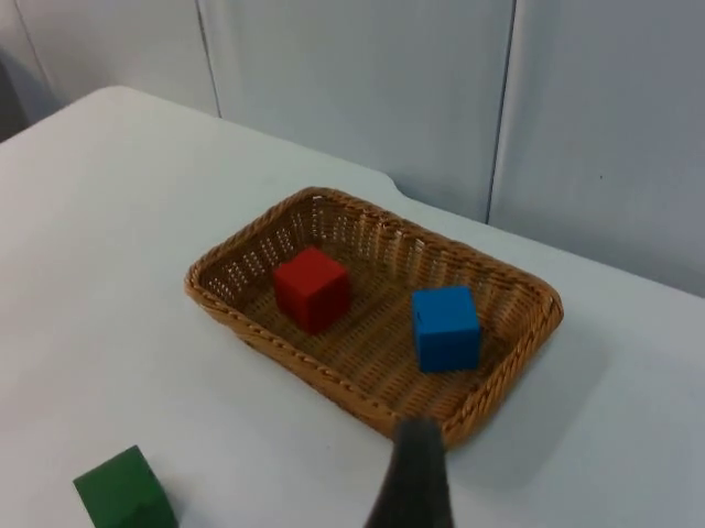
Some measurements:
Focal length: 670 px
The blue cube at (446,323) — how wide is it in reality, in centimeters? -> approximately 5.2 centimeters
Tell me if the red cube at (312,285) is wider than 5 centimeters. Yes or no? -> yes
